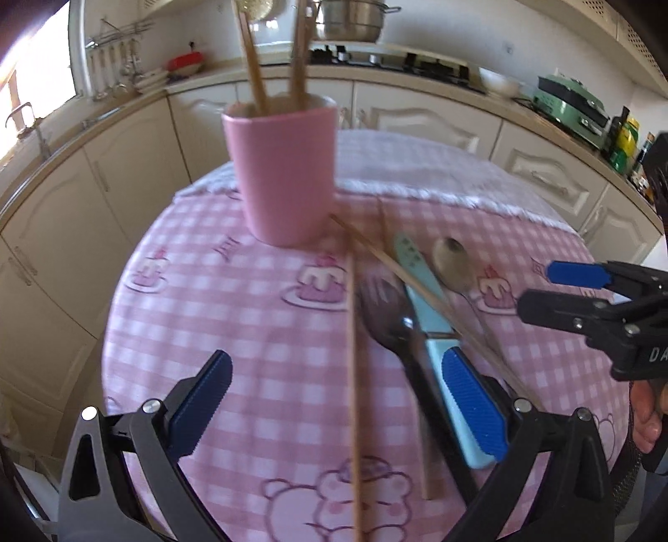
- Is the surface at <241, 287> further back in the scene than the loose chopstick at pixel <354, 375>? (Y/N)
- Y
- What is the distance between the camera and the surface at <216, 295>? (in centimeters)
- 17.8 centimeters
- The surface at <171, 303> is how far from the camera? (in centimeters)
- 17.1 centimeters
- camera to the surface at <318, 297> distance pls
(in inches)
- 7.1 inches
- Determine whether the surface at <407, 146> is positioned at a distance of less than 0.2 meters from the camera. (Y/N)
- N
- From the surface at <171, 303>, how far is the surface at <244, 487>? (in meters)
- 0.143 meters
